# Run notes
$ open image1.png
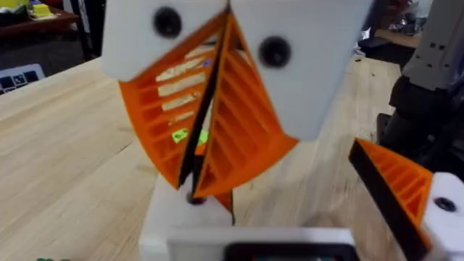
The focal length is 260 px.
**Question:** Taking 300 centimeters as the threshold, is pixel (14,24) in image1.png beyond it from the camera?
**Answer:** nope

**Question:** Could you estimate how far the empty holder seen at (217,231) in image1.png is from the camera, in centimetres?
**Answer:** 10.7 centimeters

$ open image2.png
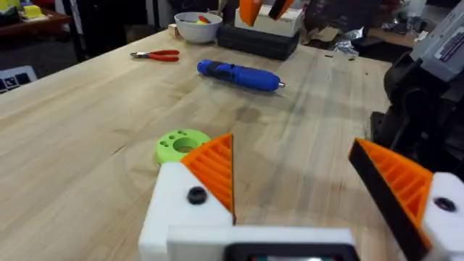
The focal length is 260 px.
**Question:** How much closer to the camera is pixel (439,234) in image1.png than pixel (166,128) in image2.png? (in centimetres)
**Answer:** 35.2 centimeters

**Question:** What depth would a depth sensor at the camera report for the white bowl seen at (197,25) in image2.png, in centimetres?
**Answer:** 79.1 centimeters

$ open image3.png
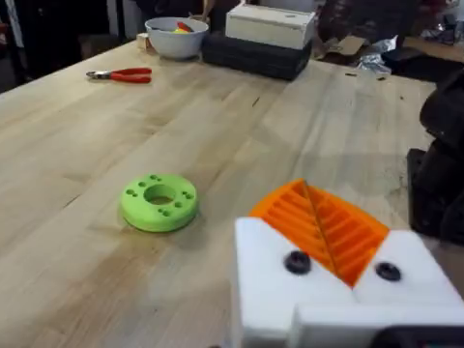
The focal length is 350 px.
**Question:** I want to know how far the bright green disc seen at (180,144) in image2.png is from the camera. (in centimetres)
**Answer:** 42.3 centimeters

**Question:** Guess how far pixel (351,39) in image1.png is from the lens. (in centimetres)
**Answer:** 9.5 centimeters

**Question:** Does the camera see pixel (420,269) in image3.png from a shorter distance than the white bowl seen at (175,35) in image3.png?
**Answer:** yep

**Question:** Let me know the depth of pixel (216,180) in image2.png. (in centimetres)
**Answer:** 15.2 centimeters

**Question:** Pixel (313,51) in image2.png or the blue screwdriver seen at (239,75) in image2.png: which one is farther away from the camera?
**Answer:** pixel (313,51) in image2.png

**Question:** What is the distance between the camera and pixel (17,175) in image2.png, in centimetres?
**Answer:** 36.1 centimeters

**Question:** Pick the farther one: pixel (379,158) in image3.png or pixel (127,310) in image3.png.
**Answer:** pixel (379,158) in image3.png

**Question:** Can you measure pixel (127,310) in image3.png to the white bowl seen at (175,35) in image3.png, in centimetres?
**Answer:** 65.2 centimeters

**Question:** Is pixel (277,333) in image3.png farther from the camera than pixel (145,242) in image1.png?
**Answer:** nope

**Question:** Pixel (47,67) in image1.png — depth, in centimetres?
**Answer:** 261.6 centimeters

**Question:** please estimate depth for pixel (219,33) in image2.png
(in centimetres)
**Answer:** 83.0 centimeters

